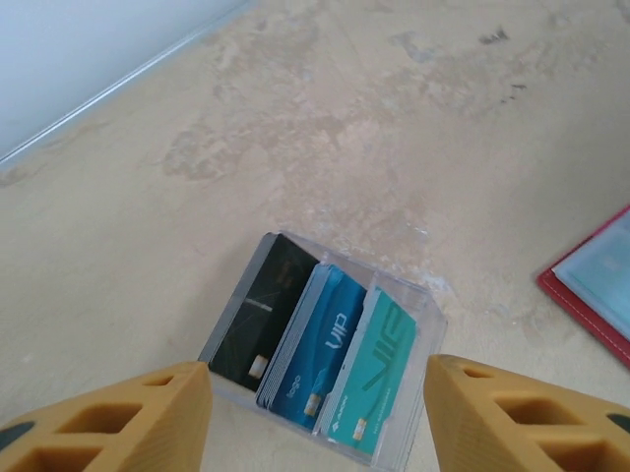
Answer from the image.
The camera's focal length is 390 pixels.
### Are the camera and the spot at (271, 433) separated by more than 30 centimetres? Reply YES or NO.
NO

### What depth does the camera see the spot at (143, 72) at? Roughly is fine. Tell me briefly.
46 centimetres from the camera.

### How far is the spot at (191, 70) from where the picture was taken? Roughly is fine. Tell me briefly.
Looks like 44 centimetres.

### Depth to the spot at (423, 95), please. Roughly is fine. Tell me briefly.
Estimated at 37 centimetres.

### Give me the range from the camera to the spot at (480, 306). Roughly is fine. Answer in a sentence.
It's about 27 centimetres away.

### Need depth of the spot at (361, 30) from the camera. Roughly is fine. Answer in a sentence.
It's roughly 43 centimetres from the lens.

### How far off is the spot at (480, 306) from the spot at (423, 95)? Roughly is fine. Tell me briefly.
Just about 21 centimetres.

